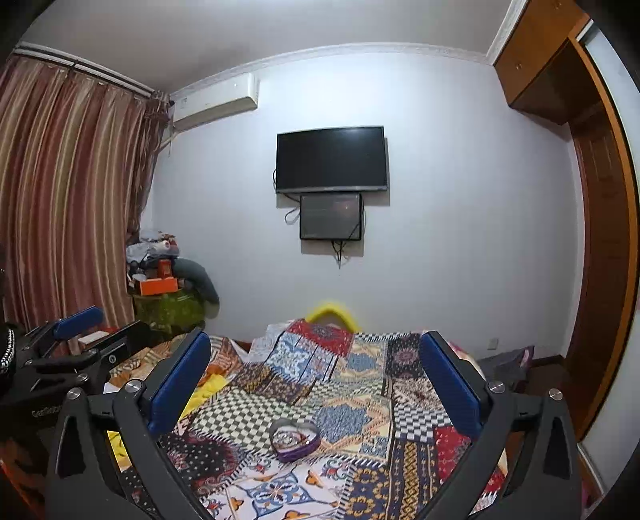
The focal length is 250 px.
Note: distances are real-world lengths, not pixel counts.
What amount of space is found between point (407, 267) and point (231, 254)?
1270 mm

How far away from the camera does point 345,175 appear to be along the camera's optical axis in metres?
1.48

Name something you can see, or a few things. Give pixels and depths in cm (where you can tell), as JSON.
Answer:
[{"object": "heart-shaped dish", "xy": [295, 440], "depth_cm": 38.6}, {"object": "striped curtain", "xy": [68, 200]}]

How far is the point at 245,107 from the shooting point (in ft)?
5.40

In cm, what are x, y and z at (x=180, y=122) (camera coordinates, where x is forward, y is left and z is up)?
(174.9, 119.5, 129.1)

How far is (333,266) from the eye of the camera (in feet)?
5.35

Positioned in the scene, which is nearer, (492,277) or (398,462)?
(398,462)

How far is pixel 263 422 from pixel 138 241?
2.10 metres

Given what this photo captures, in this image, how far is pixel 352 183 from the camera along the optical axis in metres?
1.47

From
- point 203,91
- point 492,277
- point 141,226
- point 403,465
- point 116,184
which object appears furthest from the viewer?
point 141,226

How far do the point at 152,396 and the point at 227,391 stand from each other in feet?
2.23

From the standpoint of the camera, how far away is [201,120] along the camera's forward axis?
5.761 feet

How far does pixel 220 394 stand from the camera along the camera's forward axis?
2.002 ft

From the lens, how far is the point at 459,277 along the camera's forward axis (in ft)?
4.66

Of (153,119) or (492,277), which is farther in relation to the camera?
(153,119)

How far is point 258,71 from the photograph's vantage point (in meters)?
1.60

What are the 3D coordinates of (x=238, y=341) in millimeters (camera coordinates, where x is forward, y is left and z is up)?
(1152, 366, -383)

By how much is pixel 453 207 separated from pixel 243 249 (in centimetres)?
150.1
